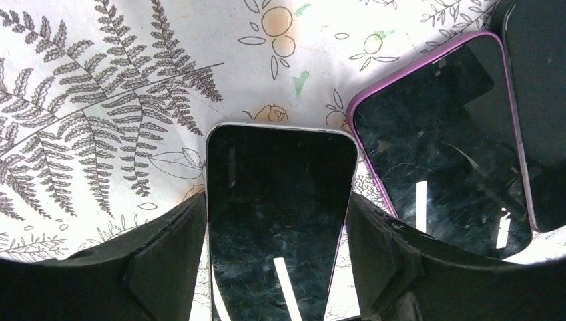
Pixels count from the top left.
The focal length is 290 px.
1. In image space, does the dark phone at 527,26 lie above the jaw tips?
Yep
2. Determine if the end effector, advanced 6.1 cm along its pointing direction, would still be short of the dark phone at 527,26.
Nope
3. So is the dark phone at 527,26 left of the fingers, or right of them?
right
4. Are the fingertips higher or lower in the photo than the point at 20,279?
Higher
